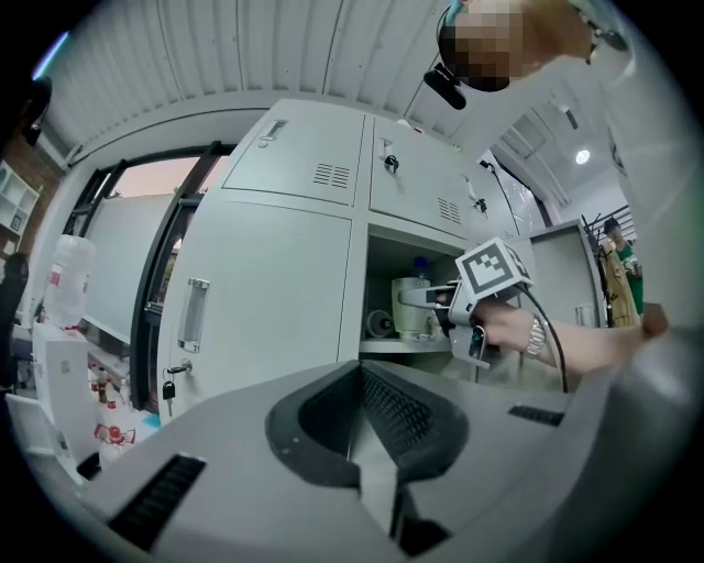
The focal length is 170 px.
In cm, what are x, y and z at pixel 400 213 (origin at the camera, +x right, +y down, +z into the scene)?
(9.4, -13.7, 31.6)

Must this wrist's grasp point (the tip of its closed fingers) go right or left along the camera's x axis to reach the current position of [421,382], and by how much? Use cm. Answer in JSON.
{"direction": "right", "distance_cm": 2.7}

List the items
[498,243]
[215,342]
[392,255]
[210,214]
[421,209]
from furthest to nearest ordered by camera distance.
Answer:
[392,255] → [421,209] → [210,214] → [215,342] → [498,243]

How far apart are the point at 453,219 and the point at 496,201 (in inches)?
12.70

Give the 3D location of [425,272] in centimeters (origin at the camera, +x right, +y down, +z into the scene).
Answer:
(19.8, -2.6, 44.4)

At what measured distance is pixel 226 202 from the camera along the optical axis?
235 mm

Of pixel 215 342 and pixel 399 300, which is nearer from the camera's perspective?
pixel 215 342

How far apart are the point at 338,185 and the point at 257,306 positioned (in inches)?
10.29

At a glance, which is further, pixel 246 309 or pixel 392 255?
pixel 392 255

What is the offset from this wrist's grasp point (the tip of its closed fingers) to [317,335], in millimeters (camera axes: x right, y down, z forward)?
(-60, 23, 114)

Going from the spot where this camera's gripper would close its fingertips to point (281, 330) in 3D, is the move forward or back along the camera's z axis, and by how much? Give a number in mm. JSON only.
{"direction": "forward", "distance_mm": 104}

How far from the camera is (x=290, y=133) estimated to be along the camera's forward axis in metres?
0.31

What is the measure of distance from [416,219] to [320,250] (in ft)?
0.69

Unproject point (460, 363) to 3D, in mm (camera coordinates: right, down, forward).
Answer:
(249, 193, 329)

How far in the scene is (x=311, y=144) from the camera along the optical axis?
1.028 ft

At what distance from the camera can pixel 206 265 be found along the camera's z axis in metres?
0.20

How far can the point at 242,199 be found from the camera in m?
0.24

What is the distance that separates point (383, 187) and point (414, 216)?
0.09 metres

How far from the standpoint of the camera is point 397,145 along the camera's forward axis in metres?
0.38

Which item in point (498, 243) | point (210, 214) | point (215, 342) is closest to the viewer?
point (498, 243)

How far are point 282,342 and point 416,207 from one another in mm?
361

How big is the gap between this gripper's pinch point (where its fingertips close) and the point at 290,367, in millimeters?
148

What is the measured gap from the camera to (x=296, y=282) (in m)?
0.24

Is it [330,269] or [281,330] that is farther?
[330,269]

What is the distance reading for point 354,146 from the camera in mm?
341

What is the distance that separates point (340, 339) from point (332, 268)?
106 mm

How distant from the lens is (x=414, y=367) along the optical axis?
47.5 cm
